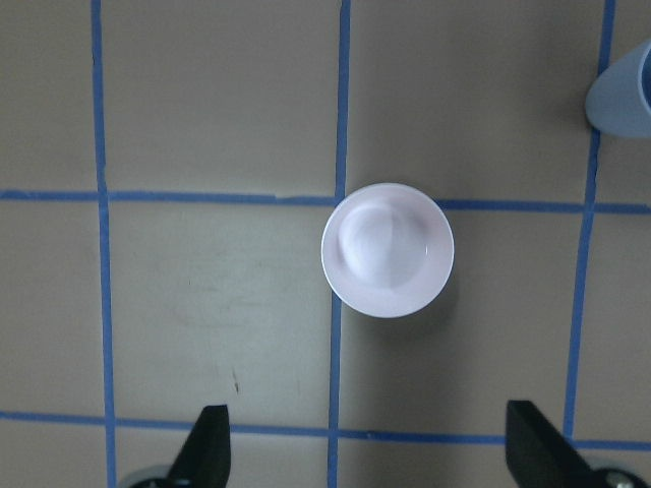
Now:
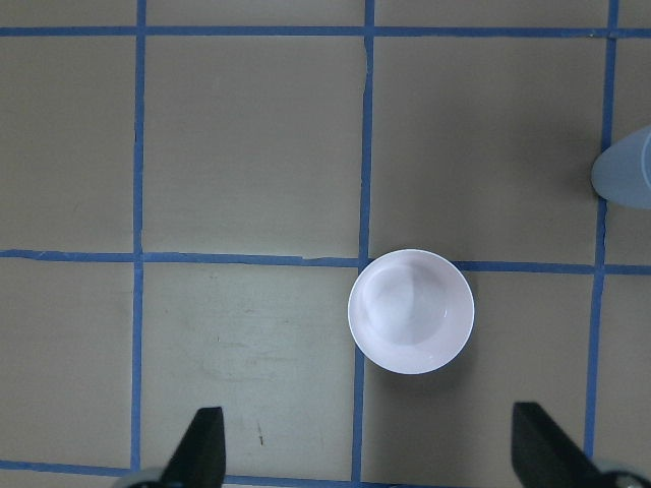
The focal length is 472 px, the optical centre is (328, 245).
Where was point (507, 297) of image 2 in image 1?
[491, 238]
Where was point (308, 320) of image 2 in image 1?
[282, 264]
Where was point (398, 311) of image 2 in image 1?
[376, 253]
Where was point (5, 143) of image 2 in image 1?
out of view
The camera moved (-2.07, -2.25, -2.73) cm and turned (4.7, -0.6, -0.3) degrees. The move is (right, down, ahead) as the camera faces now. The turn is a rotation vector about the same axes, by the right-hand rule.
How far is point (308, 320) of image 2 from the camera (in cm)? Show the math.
In image 1: (282, 264)
Lens distortion: small
Corrected for the turn = (282, 264) rotated by (-4.7, 0.6, 0.3) degrees = (286, 303)
Disparity in x = 286 - 308 = -22 px
Pixels from centre = 286 - 328 = -42 px
Depth = (focal length * move right - pixels from centre * move ahead) / disparity = (472 * (-2.07) - (-42) * (-2.73)) / (-22) = (-977.04 - 114.66) / (-22) = -1091.7 / (-22) = 49.6 cm
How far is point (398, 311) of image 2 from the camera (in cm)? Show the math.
In image 1: (376, 253)
Lens distortion: small
Corrected for the turn = (376, 253) rotated by (-4.7, 0.6, 0.3) degrees = (381, 292)
Disparity in y = 292 - 311 = -19 px
Pixels from centre = 292 - 245 = 47 px
Depth = (focal length * move down - pixels from centre * move ahead) / disparity = (472 * (-2.25) - 47 * (-2.73)) / (-19) = (-1062 - (-128.31)) / (-19) = -933.69 / (-19) = 49.1 cm
